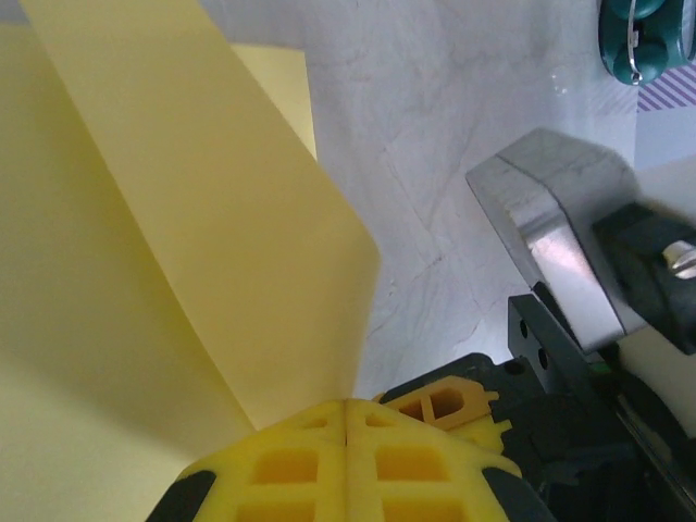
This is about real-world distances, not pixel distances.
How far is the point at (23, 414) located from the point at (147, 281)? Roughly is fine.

~3 cm

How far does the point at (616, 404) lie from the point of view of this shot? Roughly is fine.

Its depth is about 11 cm.

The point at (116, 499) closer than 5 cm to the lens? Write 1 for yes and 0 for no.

0

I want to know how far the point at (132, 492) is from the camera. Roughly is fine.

9 cm from the camera.

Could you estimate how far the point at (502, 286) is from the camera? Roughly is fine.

That's 24 cm.

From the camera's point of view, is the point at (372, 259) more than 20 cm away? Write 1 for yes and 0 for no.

0

